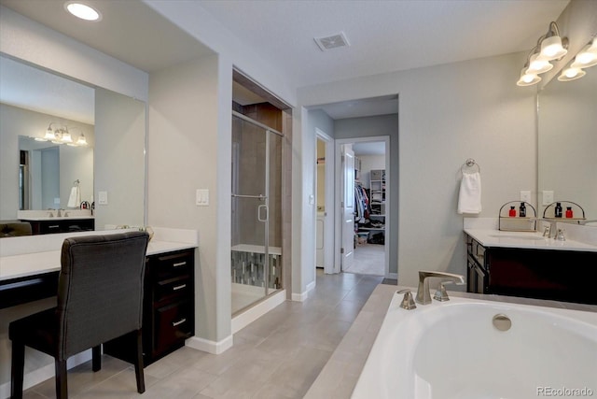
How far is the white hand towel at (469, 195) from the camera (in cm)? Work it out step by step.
Endpoints: (469, 173), (469, 214)
Physical size ≈ 36.7 cm
Size in the image = 214 − 173 = 41 px
Focal length ≈ 300 px
Distance from the camera = focal length × physical size ÷ size in the image = 300 × 36.7 ÷ 41 = 268.5 cm
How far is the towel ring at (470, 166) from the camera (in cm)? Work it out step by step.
Endpoints: (460, 168), (480, 168)
Physical size ≈ 18.6 cm
Size in the image = 480 − 460 = 20 px
Distance from the camera = focal length × physical size ÷ size in the image = 300 × 18.6 ÷ 20 = 279.0 cm
